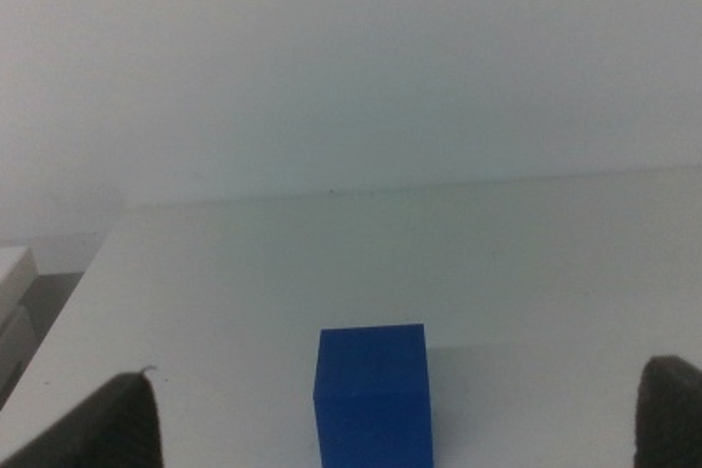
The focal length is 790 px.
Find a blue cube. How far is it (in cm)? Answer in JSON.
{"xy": [374, 378], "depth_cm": 34.5}
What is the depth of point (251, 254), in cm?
56.1
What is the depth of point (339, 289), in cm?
51.0
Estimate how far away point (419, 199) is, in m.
0.62
